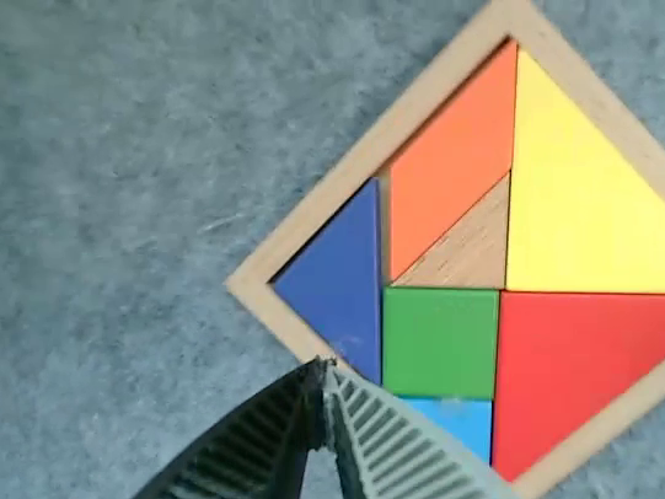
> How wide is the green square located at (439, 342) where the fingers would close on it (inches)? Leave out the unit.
1.4
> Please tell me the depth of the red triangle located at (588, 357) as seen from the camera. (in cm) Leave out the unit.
16.9
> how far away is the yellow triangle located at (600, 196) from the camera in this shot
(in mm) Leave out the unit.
159
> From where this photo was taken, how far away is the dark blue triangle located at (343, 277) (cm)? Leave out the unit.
17.5
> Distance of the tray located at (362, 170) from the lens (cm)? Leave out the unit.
16.8
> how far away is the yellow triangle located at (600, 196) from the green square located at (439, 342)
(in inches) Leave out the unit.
2.5
